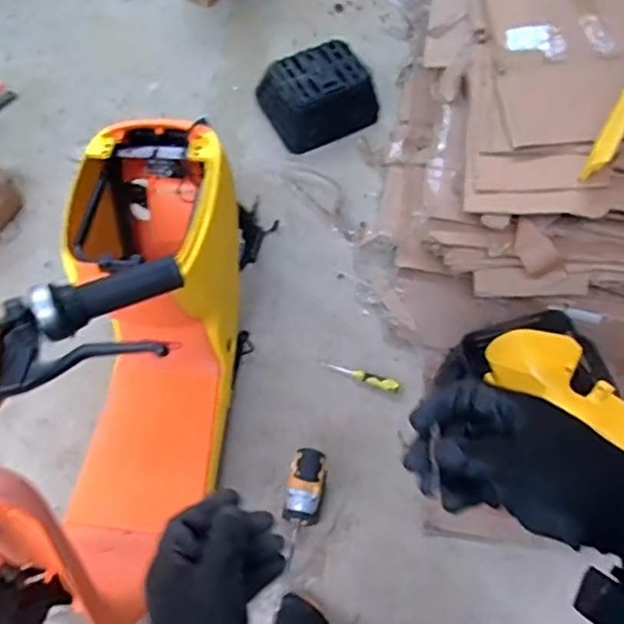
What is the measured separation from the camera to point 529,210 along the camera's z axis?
1273 millimetres

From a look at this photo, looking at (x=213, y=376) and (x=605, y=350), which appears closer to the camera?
(x=213, y=376)

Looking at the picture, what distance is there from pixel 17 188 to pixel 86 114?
0.332 metres

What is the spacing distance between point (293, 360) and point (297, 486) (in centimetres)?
42.5

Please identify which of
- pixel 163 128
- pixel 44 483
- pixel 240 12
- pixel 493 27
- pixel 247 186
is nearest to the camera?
pixel 163 128

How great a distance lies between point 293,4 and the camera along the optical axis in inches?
79.69

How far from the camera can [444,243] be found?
1.375 m

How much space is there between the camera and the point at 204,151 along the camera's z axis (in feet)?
3.654

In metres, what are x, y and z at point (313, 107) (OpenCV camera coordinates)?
(0.003, -0.578, 1.679)

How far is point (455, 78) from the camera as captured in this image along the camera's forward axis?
5.070 feet

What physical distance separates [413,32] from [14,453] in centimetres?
167.5

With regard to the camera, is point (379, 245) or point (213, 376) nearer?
point (213, 376)

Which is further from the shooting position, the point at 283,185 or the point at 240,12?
the point at 240,12

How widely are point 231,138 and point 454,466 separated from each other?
1547mm

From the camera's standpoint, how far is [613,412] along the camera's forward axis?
1222 mm

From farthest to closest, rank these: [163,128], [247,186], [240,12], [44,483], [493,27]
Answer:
[240,12], [247,186], [493,27], [44,483], [163,128]

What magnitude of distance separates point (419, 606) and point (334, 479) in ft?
0.997

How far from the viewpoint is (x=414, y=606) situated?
119.8 centimetres

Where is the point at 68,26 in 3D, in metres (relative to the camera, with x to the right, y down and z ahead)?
(-0.812, -0.953, 1.987)

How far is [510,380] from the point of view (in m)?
1.258

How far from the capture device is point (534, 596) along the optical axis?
3.736 ft

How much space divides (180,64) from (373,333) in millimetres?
1078

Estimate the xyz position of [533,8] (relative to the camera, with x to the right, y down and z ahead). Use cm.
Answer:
(54.9, -75.1, 147.5)
